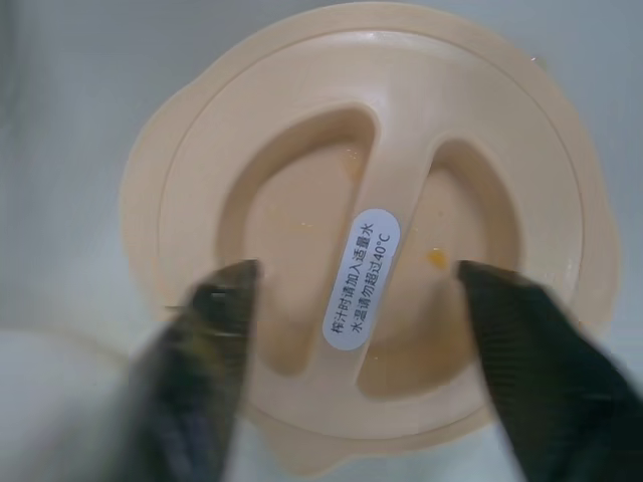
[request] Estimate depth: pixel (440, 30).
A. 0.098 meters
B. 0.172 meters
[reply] A.
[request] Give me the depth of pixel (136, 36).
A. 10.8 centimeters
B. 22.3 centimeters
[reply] A.
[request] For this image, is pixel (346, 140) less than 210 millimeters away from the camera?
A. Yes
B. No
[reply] A.
